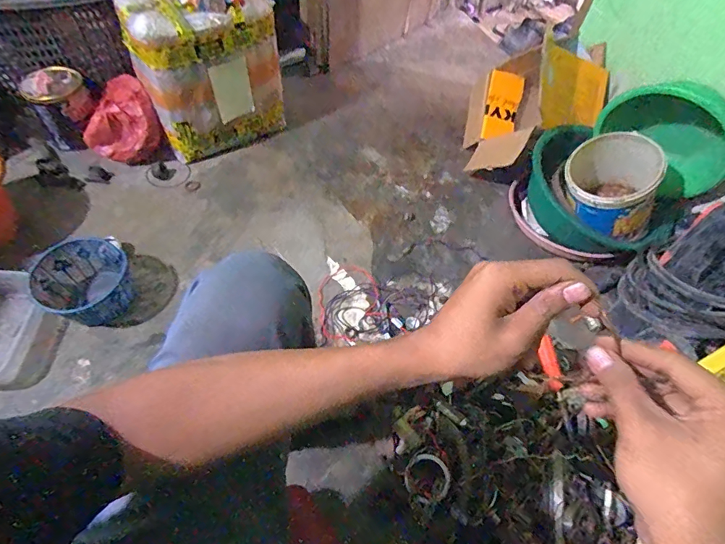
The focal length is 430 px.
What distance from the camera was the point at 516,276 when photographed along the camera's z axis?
1.004 ft

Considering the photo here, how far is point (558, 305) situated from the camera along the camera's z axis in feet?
0.98

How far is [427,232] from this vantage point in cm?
109.9

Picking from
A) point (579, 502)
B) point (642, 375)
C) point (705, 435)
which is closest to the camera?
point (705, 435)

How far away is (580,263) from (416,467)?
63.7cm

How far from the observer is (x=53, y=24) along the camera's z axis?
1033 mm

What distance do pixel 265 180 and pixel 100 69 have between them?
532mm

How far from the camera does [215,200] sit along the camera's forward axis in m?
1.07

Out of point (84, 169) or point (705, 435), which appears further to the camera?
point (84, 169)

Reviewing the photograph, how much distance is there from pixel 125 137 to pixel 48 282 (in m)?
0.42

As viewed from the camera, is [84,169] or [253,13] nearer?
[253,13]

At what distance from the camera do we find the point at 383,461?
76.5cm

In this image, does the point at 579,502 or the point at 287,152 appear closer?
the point at 579,502

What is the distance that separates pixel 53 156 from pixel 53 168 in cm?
3.3

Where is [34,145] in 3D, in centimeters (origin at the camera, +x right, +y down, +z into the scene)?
(-82.4, -31.2, 109.8)

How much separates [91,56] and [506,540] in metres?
1.42

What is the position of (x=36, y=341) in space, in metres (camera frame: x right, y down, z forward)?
(-0.670, 0.145, 0.868)

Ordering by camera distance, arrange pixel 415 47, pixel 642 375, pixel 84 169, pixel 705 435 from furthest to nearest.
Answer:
pixel 415 47, pixel 84 169, pixel 642 375, pixel 705 435

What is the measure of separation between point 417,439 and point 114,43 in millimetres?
1196

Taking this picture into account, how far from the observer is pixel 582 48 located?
3.705ft

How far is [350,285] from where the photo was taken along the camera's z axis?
1.00 m

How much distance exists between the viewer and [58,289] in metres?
0.92

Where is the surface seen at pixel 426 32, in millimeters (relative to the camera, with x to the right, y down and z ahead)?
(227, -841, 1604)
